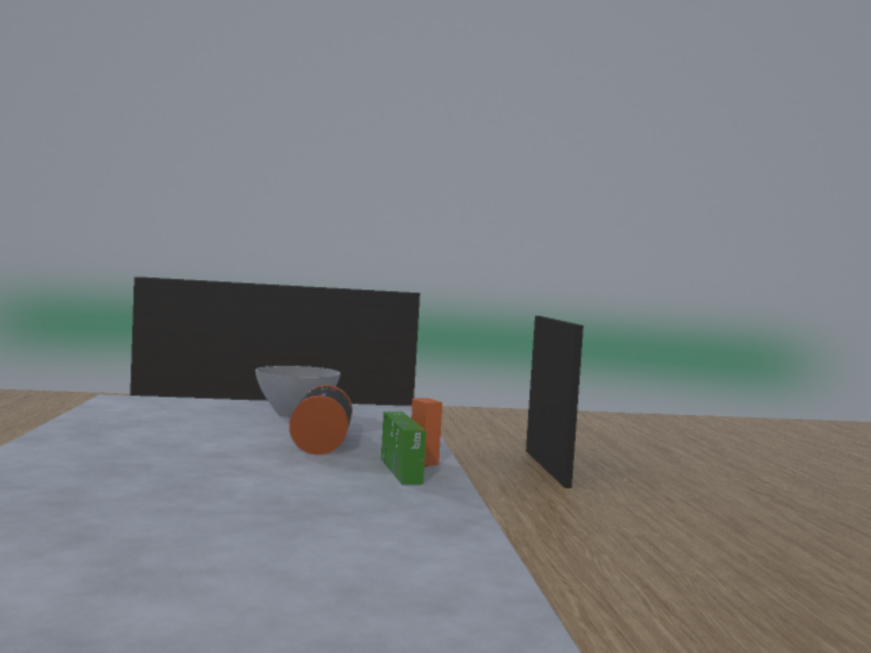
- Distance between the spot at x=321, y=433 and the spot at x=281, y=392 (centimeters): 20.6 cm
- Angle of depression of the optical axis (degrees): 4 deg
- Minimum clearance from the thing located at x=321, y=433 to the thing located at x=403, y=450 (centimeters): 4.1 cm
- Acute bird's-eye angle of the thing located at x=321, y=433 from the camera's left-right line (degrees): 87 deg
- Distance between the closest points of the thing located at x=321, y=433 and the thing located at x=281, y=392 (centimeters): 4.6 cm
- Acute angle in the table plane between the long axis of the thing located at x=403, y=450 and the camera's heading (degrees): 16 deg
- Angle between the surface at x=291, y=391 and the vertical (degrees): 25 deg
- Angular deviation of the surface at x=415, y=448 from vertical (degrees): 0 deg
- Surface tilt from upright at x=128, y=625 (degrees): 90 deg
